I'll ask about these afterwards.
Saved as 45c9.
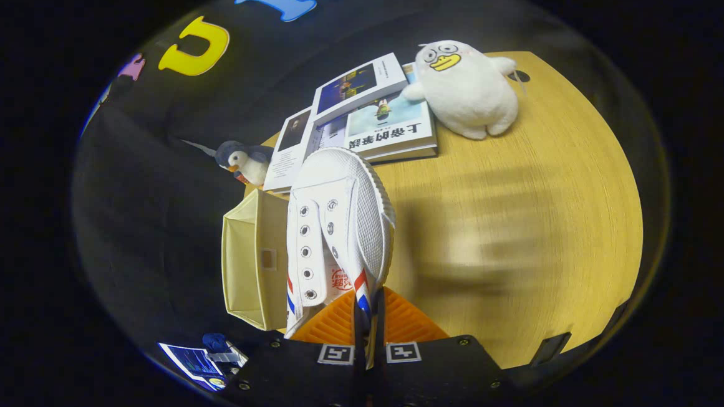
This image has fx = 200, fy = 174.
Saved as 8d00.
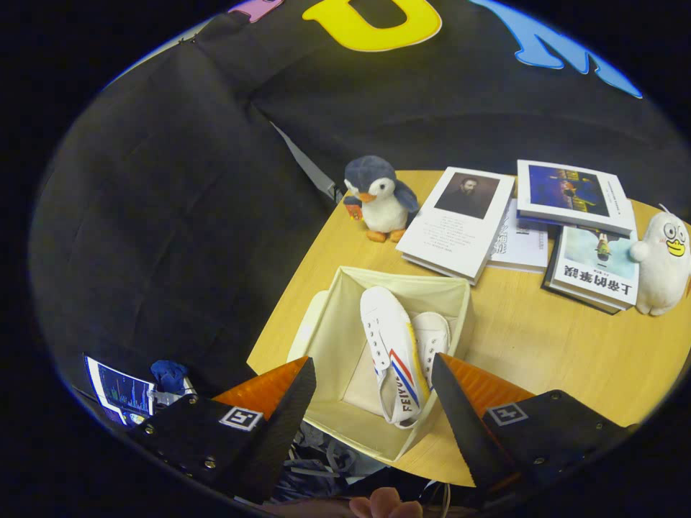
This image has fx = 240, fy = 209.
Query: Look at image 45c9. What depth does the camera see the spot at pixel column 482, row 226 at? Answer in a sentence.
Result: The spot at pixel column 482, row 226 has a depth from the camera of 256mm.
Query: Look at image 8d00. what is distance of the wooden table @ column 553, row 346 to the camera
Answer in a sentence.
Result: The wooden table @ column 553, row 346 has a depth from the camera of 239mm.
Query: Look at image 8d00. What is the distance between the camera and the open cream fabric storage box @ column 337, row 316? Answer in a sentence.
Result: The camera's distance to the open cream fabric storage box @ column 337, row 316 comes out to 361mm.
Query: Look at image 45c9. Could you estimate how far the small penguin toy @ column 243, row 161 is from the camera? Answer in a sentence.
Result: The estimated depth of the small penguin toy @ column 243, row 161 from the camera is 513mm.
